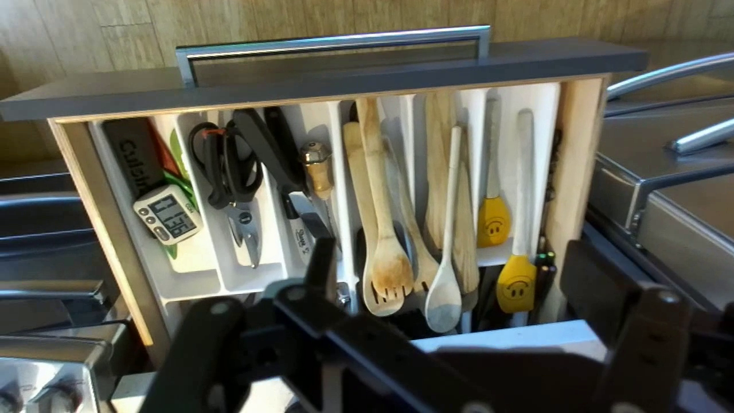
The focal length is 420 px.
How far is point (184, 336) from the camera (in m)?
0.10
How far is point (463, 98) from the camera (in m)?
0.55
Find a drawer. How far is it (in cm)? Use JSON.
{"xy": [344, 85], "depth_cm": 42.7}
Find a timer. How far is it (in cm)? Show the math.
Position in the image: (168, 213)
Endpoints: (152, 191), (186, 239)
Size in pixels = sqrt((186 - 152)^2 + (239 - 191)^2) = 59 px
Physical size: about 8.1 cm
Depth = focal length * physical size / size in pixels = 420 * 8.1 / 59 = 57.7 cm
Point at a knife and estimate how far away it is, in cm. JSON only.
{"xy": [268, 149], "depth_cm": 49.9}
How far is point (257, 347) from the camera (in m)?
0.11
